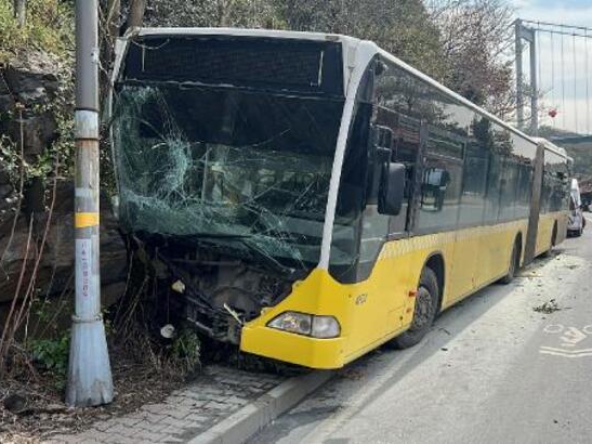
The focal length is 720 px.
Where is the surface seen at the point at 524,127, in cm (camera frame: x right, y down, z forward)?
(959, -398, 2968)

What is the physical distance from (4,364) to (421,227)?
397cm

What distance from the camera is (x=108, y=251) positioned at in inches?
260

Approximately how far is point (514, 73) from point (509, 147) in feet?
56.7

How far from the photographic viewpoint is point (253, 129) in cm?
574

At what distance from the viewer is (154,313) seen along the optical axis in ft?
20.5

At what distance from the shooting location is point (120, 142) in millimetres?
6268

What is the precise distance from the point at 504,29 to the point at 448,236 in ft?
57.7

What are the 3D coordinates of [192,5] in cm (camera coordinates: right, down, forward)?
(-167, -349, 1166)

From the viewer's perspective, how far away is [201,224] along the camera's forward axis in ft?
19.1

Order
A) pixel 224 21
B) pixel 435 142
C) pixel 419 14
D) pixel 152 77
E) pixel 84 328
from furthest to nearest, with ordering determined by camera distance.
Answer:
pixel 419 14
pixel 224 21
pixel 435 142
pixel 152 77
pixel 84 328

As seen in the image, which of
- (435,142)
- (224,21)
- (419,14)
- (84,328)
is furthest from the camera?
(419,14)

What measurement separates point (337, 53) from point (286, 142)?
2.59 feet

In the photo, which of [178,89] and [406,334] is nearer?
[178,89]

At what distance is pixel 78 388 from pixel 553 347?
5111mm

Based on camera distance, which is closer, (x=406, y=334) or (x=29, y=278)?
(x=29, y=278)

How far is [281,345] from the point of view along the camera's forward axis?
5554 millimetres

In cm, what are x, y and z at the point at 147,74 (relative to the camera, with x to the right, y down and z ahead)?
(-126, -125, 615)

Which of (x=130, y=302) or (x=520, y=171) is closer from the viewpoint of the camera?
(x=130, y=302)

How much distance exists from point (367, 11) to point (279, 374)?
37.8ft

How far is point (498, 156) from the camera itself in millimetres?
10660

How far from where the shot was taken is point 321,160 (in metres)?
5.54

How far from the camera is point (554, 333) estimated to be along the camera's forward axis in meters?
8.51
